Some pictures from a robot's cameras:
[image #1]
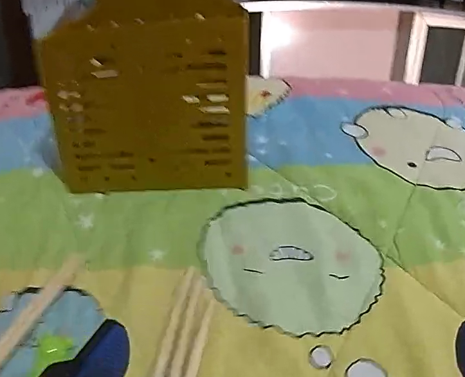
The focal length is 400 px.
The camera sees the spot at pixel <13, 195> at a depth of 30.8 cm.
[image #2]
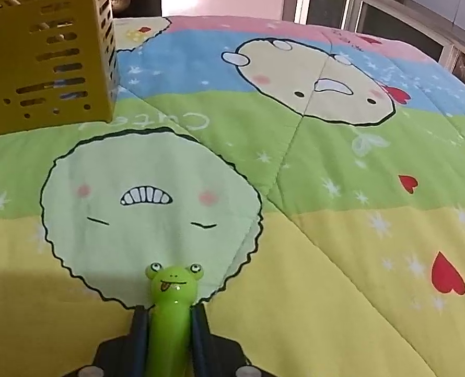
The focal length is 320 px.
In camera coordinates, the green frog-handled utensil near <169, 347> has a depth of 9.6 cm.
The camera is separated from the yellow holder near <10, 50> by 15.2 cm.
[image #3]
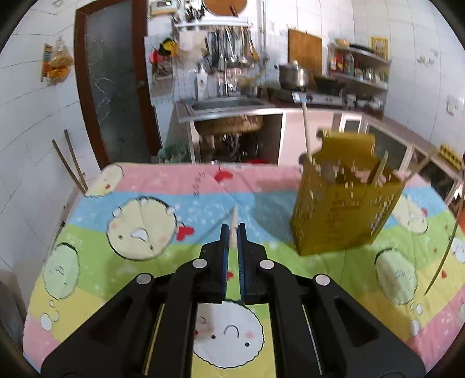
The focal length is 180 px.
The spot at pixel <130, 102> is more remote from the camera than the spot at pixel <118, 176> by 75.1 cm.
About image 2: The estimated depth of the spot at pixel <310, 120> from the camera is 21.8 cm.
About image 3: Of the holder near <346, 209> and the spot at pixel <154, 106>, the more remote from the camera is the spot at pixel <154, 106>.
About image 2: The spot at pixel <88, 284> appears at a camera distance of 12.2 cm.
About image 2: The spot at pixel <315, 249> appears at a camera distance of 14.8 cm.
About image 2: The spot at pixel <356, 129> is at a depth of 21.6 cm.
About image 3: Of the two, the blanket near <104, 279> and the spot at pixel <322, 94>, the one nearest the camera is the blanket near <104, 279>.
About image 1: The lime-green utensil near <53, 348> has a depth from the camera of 18.5 cm.
